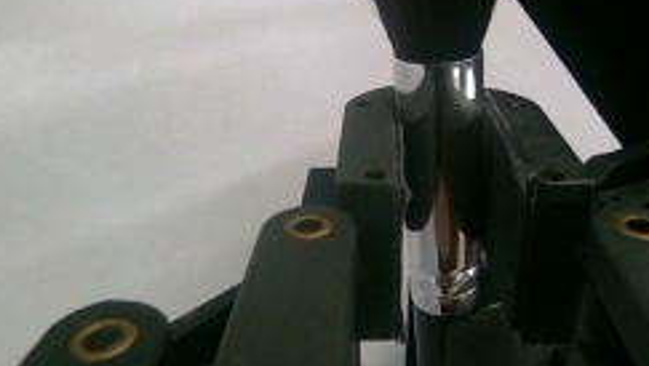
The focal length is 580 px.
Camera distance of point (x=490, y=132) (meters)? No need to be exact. 0.09
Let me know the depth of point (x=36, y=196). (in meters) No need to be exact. 0.16
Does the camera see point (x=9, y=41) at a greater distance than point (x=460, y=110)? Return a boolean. true
